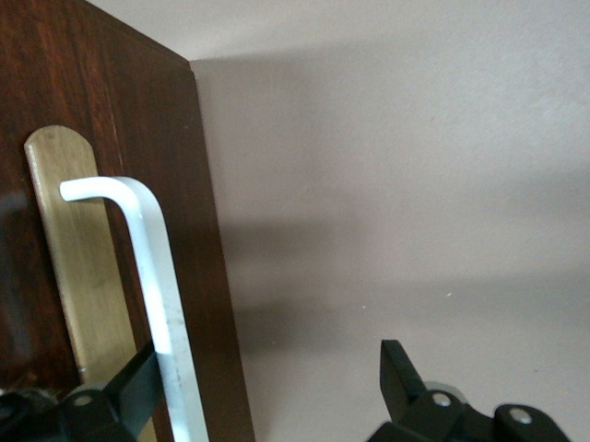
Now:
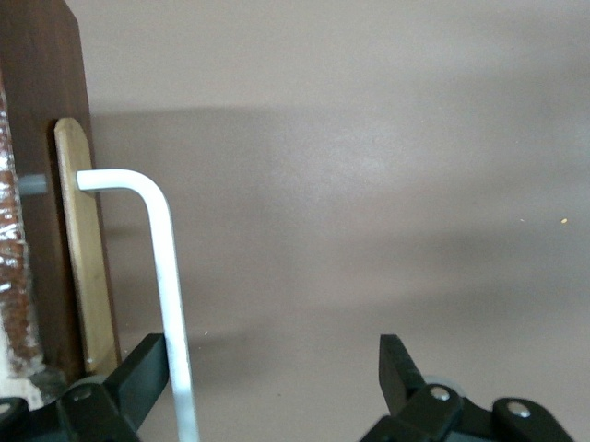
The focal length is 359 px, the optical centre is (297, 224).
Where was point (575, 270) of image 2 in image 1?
out of view
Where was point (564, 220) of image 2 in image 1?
out of view
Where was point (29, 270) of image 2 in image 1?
moved
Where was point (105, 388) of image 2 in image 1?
on the gripper
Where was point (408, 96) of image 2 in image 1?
out of view
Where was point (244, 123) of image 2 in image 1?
[503, 33]
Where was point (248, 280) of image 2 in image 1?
[503, 230]
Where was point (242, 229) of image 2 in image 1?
[498, 170]
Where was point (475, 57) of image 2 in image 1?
out of view
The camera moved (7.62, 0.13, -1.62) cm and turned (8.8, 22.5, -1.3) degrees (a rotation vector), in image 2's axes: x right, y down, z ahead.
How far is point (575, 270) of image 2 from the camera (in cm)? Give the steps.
Match in image 1: out of view, so can't triangulate
Depth by eye ≈ 33.8 cm
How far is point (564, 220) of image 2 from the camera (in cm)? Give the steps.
Match in image 1: out of view, so can't triangulate
Depth by eye ≈ 33.6 cm
